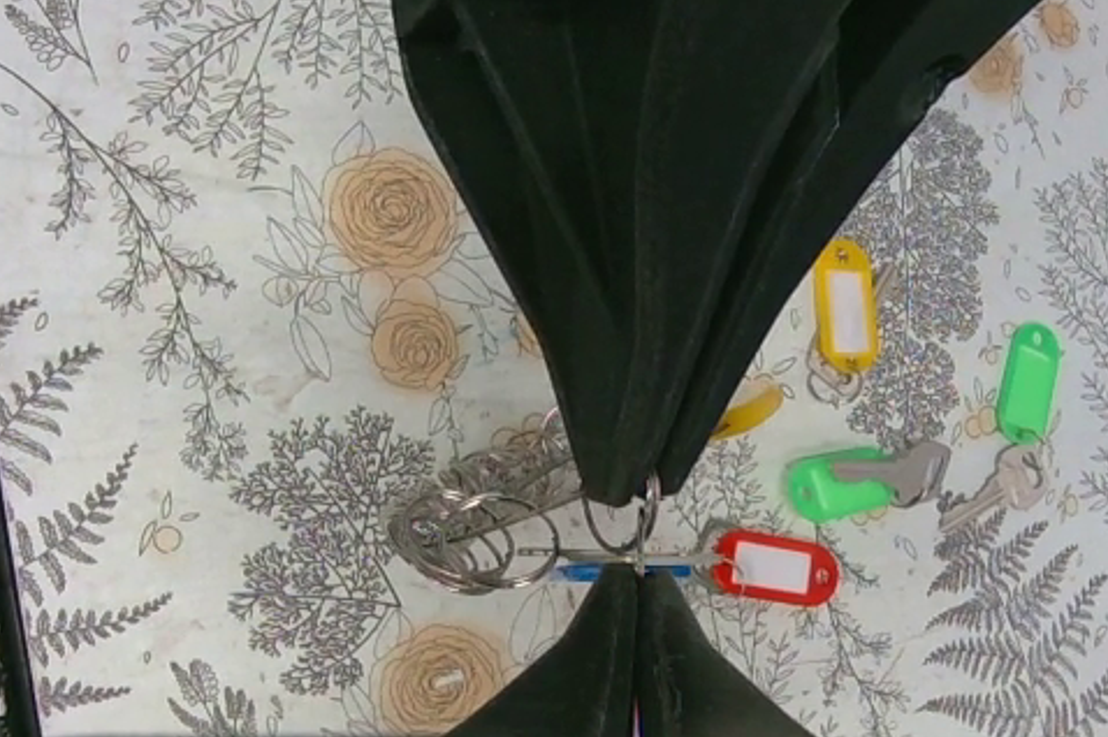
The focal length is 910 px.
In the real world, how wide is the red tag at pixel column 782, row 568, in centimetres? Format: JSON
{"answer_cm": 2.1}
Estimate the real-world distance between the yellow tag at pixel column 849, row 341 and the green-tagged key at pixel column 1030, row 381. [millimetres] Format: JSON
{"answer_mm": 82}
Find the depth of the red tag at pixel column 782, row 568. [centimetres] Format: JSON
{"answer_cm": 31.1}
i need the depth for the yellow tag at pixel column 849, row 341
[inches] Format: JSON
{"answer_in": 12.5}
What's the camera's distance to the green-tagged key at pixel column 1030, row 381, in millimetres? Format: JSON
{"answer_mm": 348}
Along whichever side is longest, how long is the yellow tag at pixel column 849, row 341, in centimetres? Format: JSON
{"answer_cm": 4.7}
